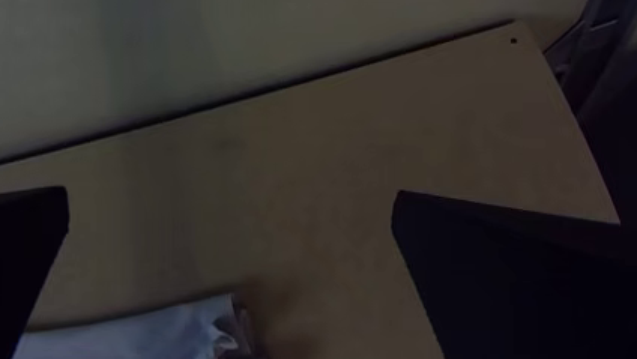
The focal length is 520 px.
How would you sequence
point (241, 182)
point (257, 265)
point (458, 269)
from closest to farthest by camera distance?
1. point (458, 269)
2. point (257, 265)
3. point (241, 182)

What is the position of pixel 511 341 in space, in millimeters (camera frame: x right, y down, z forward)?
(30, 26, 75)

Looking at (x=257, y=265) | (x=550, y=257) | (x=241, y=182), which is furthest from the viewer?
(x=241, y=182)

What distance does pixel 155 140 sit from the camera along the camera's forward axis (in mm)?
471

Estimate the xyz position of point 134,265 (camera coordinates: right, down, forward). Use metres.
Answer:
(-0.156, 0.079, 0.428)

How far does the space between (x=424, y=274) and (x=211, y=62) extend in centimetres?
37.5

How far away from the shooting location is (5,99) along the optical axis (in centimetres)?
41.5

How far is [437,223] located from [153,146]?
0.414m

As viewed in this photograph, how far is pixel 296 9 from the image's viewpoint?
15.92 inches

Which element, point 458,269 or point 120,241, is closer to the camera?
point 458,269

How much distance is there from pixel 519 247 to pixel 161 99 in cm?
44.3

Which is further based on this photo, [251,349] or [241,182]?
[241,182]

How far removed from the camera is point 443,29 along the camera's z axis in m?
0.474

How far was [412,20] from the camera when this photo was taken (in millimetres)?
451

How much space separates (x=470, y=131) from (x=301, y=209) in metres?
0.161

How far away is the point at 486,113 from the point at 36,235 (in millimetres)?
415

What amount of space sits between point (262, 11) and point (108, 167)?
0.212 meters

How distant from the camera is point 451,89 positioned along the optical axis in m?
0.455

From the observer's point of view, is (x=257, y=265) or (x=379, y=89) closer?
(x=257, y=265)

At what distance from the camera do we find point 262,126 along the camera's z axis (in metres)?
0.464

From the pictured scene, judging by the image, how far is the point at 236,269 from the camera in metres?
0.419

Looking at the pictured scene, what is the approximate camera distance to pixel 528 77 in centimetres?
44.9

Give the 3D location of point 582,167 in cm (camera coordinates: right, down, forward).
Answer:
(23.2, 0.0, 41.3)
